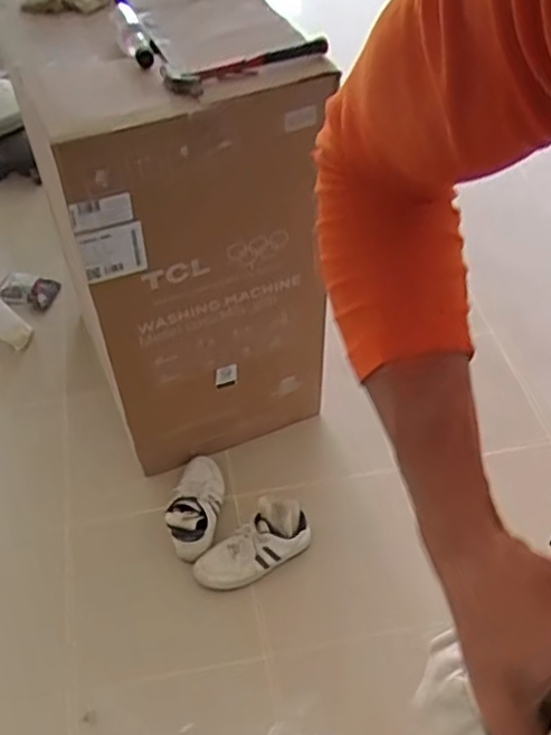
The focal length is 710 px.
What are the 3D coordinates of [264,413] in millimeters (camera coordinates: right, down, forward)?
(-30, 124, 1872)

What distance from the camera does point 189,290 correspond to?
4.859 ft

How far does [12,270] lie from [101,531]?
3.126 ft

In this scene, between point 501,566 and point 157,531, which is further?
point 157,531

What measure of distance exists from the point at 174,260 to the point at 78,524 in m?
0.831

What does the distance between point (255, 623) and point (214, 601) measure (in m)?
0.109

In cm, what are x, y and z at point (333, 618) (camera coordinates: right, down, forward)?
(13.1, 56.5, 155.5)

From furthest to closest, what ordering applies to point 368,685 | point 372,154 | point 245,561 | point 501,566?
1. point 245,561
2. point 368,685
3. point 372,154
4. point 501,566

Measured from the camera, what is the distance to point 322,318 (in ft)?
5.682

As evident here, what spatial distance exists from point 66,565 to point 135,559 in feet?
0.671

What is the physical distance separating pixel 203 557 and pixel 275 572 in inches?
6.66

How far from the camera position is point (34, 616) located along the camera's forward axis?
5.649 feet

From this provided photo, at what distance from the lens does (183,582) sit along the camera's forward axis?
1603 millimetres

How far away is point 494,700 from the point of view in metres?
0.323

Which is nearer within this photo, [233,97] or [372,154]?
[372,154]

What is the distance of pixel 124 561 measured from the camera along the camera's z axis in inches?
67.19

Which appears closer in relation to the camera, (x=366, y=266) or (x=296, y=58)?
(x=366, y=266)

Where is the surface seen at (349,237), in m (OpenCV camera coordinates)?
(0.043, -0.075, 0.423)

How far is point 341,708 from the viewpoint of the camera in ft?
4.584

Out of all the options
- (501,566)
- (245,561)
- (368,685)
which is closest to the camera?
(501,566)

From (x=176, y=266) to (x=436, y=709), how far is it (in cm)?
101.9

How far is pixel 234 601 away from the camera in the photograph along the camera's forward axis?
5.131 ft

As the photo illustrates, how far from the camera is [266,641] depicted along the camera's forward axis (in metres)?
1.503
